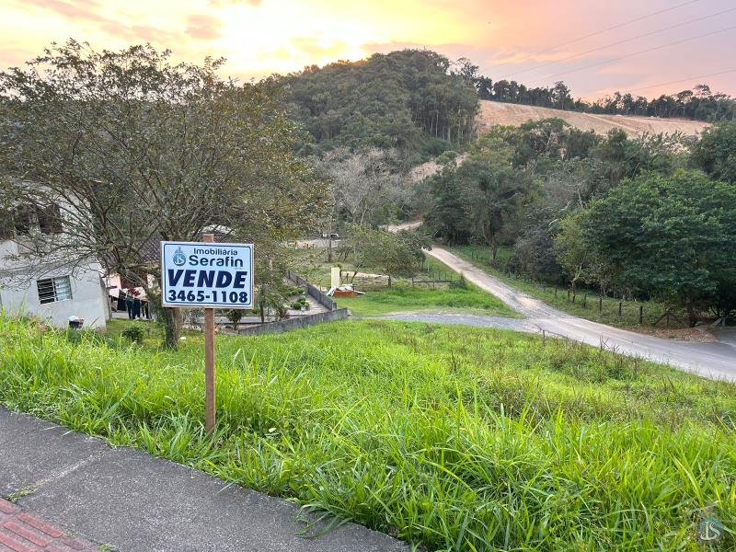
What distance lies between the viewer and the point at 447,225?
46.2 m

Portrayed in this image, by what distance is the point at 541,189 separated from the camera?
131 ft

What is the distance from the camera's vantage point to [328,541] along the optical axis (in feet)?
6.61

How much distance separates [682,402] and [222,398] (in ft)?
21.9

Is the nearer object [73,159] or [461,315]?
[73,159]

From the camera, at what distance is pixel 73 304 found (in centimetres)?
1562

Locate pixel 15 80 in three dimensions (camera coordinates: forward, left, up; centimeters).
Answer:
(899, 684, 379)

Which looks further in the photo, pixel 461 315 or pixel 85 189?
pixel 461 315

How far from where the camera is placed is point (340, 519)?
212 centimetres

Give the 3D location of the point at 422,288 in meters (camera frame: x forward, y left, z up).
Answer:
(29.95, -3.54, -0.80)

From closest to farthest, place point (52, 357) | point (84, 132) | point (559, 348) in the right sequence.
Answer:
point (52, 357)
point (84, 132)
point (559, 348)

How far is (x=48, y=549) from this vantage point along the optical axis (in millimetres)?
2010

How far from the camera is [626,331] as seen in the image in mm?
20016

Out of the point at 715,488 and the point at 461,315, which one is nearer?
the point at 715,488

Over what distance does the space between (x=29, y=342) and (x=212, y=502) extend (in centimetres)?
307

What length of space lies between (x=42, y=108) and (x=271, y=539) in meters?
10.0

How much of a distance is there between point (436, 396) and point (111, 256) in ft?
28.2

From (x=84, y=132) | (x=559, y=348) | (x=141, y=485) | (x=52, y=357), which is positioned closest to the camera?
(x=141, y=485)

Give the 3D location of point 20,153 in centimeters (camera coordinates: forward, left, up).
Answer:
(864, 647, 229)

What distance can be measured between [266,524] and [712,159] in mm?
34539

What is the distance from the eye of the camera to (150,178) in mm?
9633

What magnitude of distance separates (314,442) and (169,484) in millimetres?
779

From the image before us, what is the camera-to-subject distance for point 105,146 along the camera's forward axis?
927 centimetres
